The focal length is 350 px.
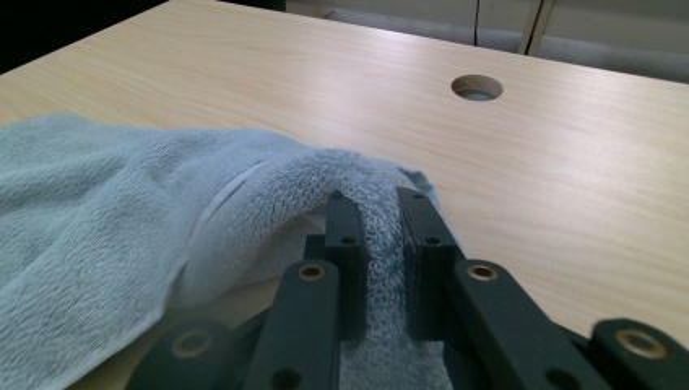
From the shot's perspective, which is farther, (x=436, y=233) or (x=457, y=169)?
(x=457, y=169)

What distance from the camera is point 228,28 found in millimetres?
502

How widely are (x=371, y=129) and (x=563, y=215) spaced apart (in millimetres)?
165

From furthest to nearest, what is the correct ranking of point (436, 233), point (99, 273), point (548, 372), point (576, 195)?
point (576, 195), point (99, 273), point (436, 233), point (548, 372)

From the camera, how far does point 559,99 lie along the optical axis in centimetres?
32.7

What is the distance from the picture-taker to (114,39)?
1.672 feet

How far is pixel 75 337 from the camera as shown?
16.1cm

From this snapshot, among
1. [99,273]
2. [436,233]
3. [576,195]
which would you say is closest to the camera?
[436,233]

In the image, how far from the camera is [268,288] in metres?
0.20

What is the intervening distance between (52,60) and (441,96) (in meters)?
0.52

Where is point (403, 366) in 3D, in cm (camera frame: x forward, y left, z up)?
(9.1, -1.6, -4.5)

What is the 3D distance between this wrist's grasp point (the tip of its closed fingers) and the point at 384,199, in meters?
0.007

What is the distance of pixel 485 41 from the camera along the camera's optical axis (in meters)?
1.39

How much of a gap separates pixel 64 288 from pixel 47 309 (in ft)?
0.04

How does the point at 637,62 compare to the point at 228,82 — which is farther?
the point at 637,62

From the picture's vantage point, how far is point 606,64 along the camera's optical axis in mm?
1254

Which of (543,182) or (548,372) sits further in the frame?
(543,182)

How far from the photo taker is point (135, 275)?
0.18 metres

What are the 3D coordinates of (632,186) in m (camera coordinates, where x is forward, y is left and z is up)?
(0.251, -0.207, 0.006)

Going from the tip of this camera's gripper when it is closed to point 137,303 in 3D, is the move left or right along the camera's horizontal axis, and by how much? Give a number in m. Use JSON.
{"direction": "left", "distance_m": 0.107}

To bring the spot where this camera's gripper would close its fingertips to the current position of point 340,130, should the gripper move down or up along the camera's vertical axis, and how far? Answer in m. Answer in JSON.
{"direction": "up", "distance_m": 0.065}

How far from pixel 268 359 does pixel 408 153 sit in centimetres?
25.8

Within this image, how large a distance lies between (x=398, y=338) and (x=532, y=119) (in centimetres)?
28.7

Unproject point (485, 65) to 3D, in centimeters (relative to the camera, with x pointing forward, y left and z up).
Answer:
(37.6, -15.1, 13.8)

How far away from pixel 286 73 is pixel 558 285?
331mm

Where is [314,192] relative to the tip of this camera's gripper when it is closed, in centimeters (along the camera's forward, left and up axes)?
(1.6, 2.0, 0.7)

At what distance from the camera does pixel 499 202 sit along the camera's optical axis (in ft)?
0.83
